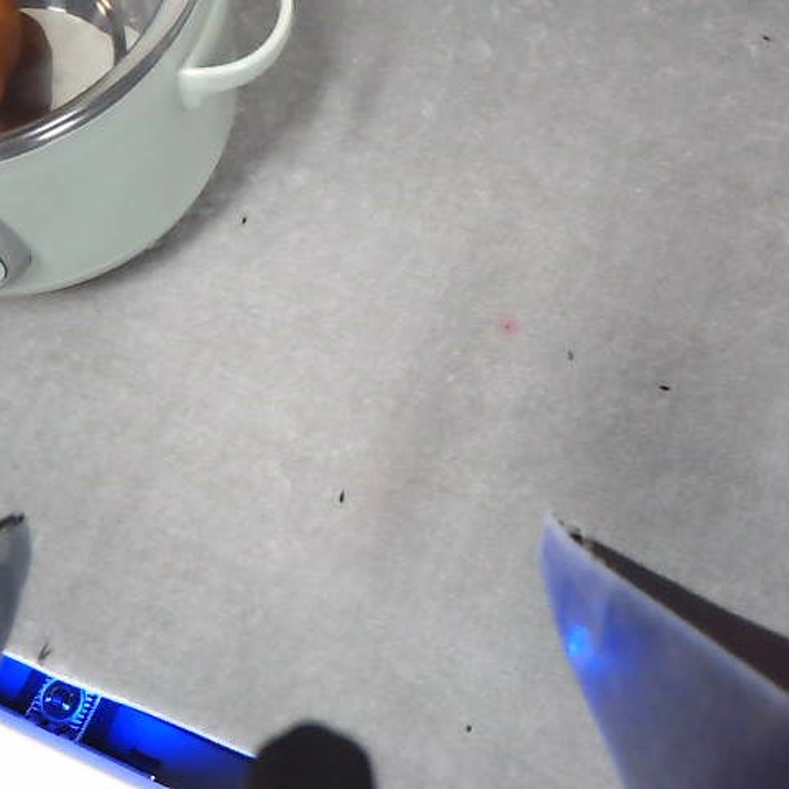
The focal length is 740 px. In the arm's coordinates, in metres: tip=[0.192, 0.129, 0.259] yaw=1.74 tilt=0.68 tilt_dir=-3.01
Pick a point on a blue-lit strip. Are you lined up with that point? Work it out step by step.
Blue-lit strip: pixel (115, 727)
Where the gripper would land if lowered vertically: (275, 595)
Offset right in the picture ≈ -0.017 m
Offset up in the picture ≈ -0.022 m
Picture right, in the arm's axes = (cos(yaw), sin(yaw)) = (cos(1.74), sin(1.74)) = (-0.168, 0.986)
Picture up, in the arm's axes = (-sin(yaw), cos(yaw)) = (-0.986, -0.168)
Move = offset right × picture right + offset up × picture up = -0.017 × (-0.168, 0.986) + (-0.022) × (-0.986, -0.168) = (0.025, -0.013) m
Target = tip + move = (0.192, 0.129) + (0.025, -0.013) = (0.217, 0.116) m
Distance to move = √(0.025² + (-0.013)²) = 0.028 m
Lined up (within 0.02 m)? 0.028 ≥ 0.02, so no
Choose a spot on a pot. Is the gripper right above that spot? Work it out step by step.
Pot: pixel (73, 181)
Where the gripper would land if lowered vertically: (275, 595)
Offset right in the picture ≈ -0.090 m
Offset up in the picture ≈ 0.160 m
Picture right, in the arm's axes = (cos(yaw), sin(yaw)) = (cos(1.74), sin(1.74)) = (-0.168, 0.986)
Picture up, in the arm's axes = (-sin(yaw), cos(yaw)) = (-0.986, -0.168)
Move = offset right × picture right + offset up × picture up = -0.090 × (-0.168, 0.986) + 0.160 × (-0.986, -0.168) = (-0.143, -0.116) m
Target = tip + move = (0.192, 0.129) + (-0.143, -0.116) = (0.049, 0.013) m
Distance to move = √((-0.143)² + (-0.116)²) = 0.184 m
Lined up (within 0.02 m)? 0.184 ≥ 0.02, so no
